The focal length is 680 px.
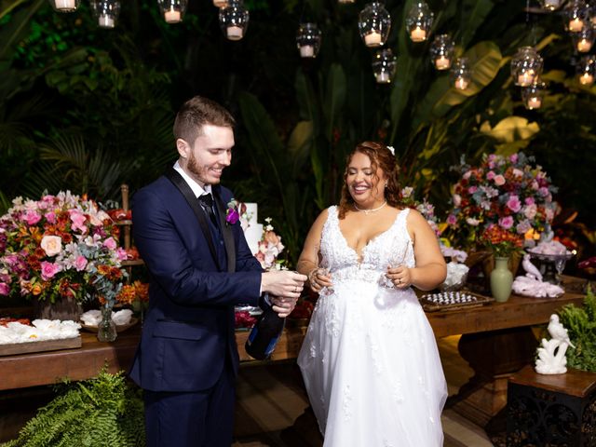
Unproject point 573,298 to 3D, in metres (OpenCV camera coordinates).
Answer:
(1.89, 0.51, 4.65)

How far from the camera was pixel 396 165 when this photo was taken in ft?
11.3

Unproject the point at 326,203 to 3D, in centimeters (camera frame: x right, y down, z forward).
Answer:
(29, -21, 694)

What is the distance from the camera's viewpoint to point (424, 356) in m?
3.30

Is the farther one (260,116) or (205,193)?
(260,116)

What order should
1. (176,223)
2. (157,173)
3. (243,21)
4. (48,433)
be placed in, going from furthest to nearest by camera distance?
1. (157,173)
2. (243,21)
3. (48,433)
4. (176,223)

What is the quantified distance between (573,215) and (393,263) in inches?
186

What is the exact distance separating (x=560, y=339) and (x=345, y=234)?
4.98ft

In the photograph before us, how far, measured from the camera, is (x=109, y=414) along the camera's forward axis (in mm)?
3277

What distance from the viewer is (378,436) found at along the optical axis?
124 inches

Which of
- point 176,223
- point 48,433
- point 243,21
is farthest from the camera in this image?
point 243,21

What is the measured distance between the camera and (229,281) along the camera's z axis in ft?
7.86

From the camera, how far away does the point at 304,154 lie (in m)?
6.86

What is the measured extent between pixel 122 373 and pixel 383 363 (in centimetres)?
128

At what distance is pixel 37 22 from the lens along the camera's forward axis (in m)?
8.05

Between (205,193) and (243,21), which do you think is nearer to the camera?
(205,193)

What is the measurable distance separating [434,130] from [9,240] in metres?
4.94

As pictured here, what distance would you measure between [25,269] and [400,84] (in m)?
4.21

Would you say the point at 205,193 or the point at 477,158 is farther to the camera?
the point at 477,158

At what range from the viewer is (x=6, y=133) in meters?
6.21

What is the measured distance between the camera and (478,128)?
8.23 m

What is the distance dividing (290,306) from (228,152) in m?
0.63

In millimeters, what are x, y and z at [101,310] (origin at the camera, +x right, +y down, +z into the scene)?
(-990, 440, 3422)
